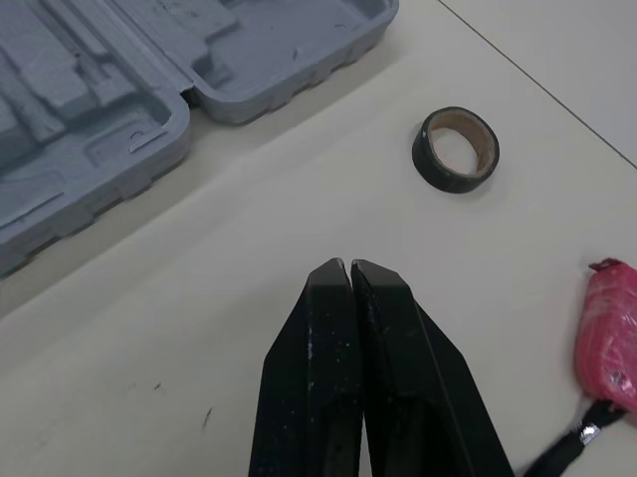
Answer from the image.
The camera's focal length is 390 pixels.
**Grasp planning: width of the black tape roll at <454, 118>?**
4 cm

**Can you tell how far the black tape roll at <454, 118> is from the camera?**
19 cm

